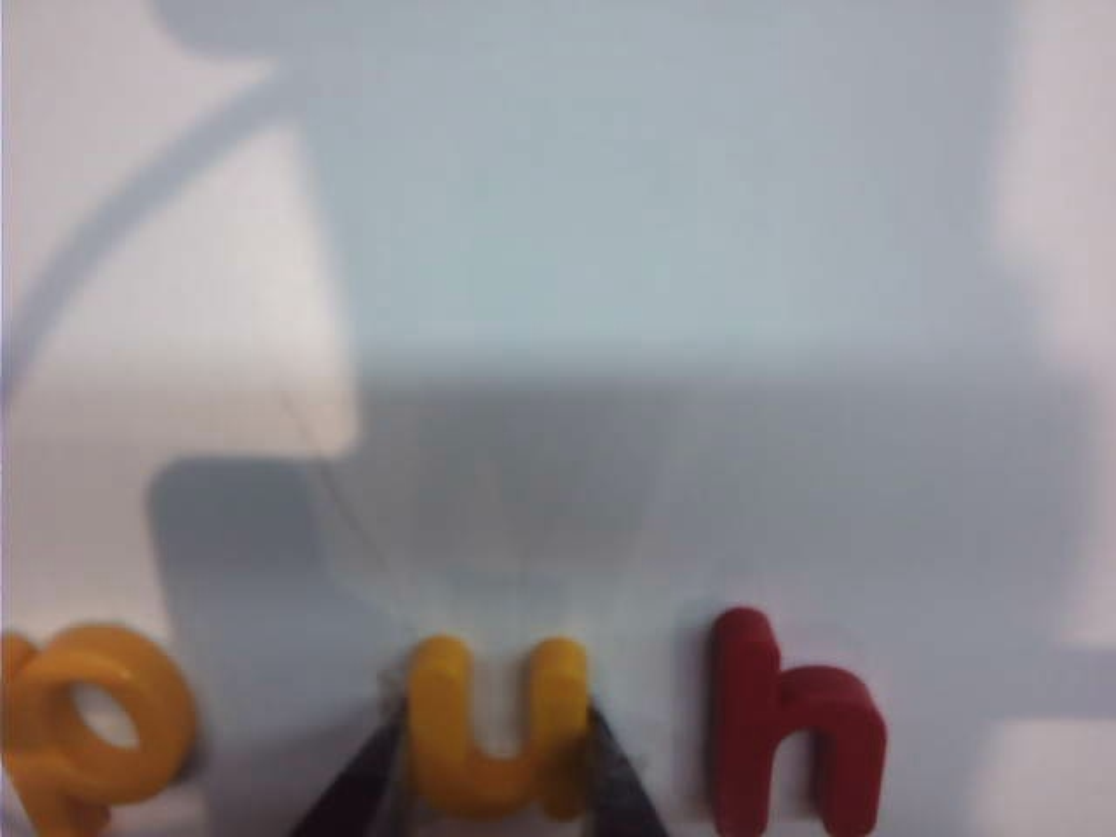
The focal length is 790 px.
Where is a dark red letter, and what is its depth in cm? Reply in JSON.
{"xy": [761, 705], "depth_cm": 9.4}
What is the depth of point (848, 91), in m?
0.076
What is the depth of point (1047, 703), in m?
0.102
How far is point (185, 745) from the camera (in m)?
0.099
